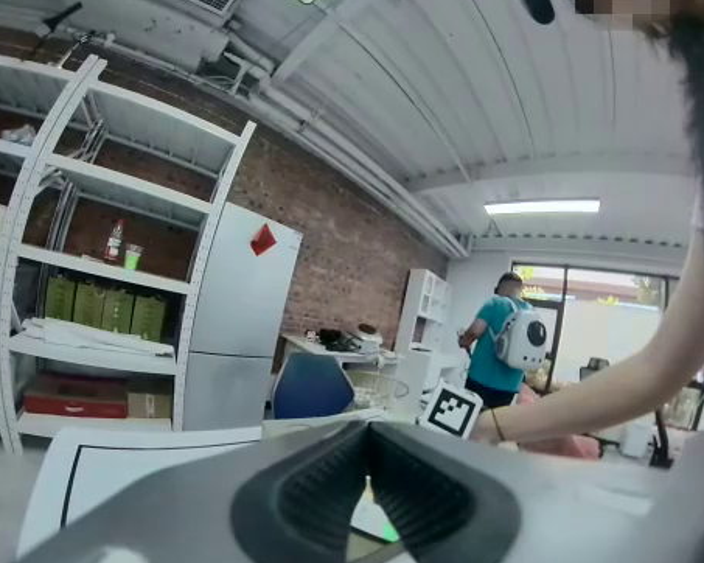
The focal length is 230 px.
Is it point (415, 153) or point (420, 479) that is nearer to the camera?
point (420, 479)

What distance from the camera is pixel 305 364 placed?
118.5 cm

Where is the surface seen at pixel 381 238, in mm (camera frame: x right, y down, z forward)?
(382, -562, 3035)

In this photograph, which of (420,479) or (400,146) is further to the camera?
(400,146)

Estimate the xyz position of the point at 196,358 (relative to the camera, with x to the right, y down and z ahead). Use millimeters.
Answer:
(-879, 414, 1146)

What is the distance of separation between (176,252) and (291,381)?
4.300 ft

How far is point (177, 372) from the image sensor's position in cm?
102.5

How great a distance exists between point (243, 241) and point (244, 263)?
12.7 centimetres

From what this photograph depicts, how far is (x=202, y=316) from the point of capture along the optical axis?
3.858 feet

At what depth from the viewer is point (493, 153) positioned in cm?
204.1

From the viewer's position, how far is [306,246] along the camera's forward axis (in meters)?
2.314

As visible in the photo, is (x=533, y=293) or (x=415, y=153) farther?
(x=533, y=293)

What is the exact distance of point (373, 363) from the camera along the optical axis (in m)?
2.061

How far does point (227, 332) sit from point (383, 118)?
7.526ft

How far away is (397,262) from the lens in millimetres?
3254

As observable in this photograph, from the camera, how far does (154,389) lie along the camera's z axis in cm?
115.4

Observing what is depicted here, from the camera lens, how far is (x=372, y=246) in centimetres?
291.8

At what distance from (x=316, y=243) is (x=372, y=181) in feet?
3.029

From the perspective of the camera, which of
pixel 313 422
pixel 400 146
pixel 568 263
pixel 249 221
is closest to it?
pixel 313 422

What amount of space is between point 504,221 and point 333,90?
2.980m

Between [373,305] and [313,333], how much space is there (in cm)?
112.2

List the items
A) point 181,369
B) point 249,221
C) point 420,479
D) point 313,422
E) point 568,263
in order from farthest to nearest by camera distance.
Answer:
point 568,263 > point 249,221 > point 181,369 > point 313,422 > point 420,479

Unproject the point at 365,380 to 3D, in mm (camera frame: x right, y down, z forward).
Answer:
(137, 1000, 2235)
